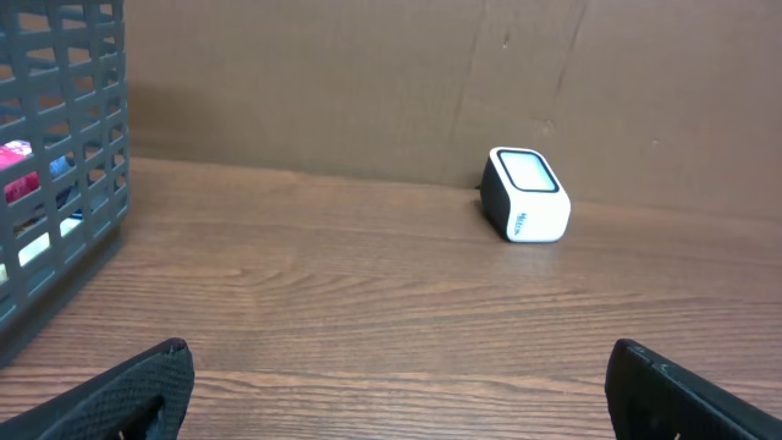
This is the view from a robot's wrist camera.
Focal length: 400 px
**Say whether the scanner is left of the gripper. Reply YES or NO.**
NO

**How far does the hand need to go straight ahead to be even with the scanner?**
around 39.4 centimeters

